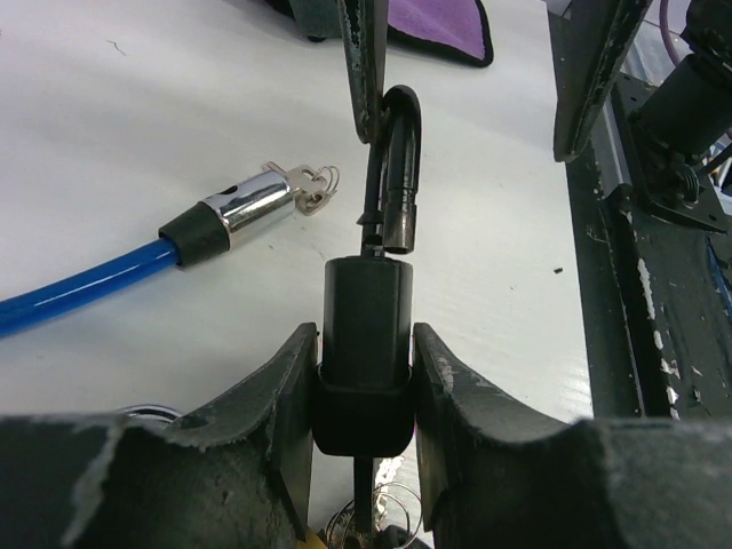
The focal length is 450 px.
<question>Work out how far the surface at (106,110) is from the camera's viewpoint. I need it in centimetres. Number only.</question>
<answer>23.9</answer>
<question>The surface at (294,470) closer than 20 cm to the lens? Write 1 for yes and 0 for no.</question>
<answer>1</answer>
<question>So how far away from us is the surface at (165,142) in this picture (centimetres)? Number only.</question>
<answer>23.8</answer>
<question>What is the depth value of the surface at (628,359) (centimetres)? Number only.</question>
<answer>26.1</answer>
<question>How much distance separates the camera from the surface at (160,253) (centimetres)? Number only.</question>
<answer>18.3</answer>
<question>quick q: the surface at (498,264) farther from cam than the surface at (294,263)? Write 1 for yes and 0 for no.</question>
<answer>1</answer>
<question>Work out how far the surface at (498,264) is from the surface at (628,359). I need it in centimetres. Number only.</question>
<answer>9.8</answer>
